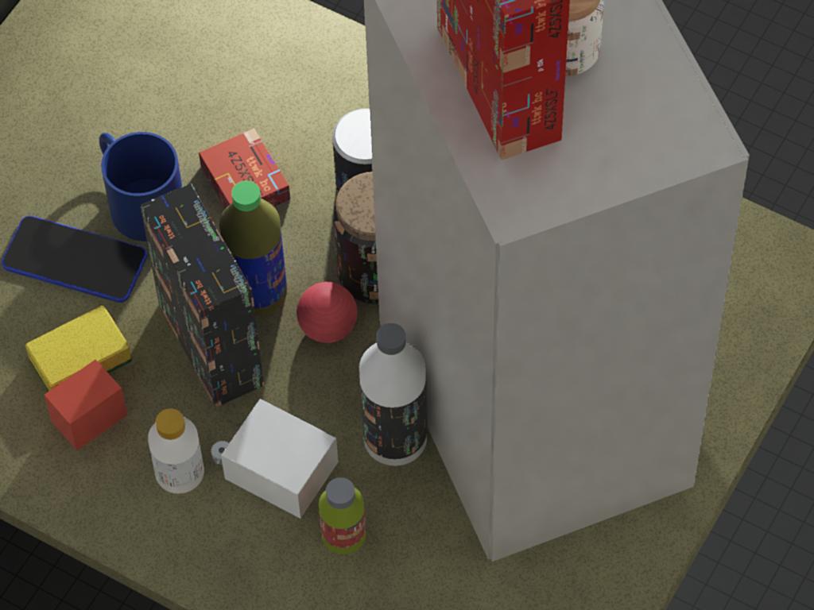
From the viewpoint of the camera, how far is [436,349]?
8.850 feet

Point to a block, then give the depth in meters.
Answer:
(86, 404), 2.850 meters

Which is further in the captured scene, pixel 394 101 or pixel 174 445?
pixel 174 445

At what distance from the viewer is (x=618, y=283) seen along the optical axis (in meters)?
2.414

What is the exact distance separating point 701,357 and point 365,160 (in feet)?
1.713

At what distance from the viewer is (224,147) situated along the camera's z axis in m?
3.054

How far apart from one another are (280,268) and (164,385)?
181 millimetres

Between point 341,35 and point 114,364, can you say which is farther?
point 341,35

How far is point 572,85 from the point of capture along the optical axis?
2.360 metres

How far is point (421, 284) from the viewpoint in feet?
8.711

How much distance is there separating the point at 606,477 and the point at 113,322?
0.580m

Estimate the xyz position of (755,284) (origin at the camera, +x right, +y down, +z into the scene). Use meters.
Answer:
(0.389, -0.023, 2.983)

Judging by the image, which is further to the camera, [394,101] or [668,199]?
[394,101]

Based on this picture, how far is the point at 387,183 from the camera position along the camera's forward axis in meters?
2.647

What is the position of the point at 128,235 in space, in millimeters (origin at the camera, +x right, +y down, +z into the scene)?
(-315, -79, 3024)

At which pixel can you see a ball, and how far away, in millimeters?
(327, 312), 2901 millimeters

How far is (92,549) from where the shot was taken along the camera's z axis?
9.282ft

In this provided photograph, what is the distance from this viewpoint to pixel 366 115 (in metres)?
2.975

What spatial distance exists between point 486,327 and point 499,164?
0.181 m
